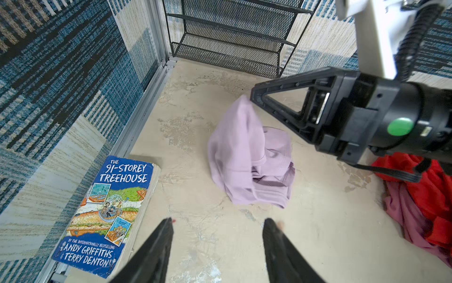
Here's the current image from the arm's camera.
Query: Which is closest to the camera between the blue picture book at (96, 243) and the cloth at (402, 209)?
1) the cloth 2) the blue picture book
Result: 2
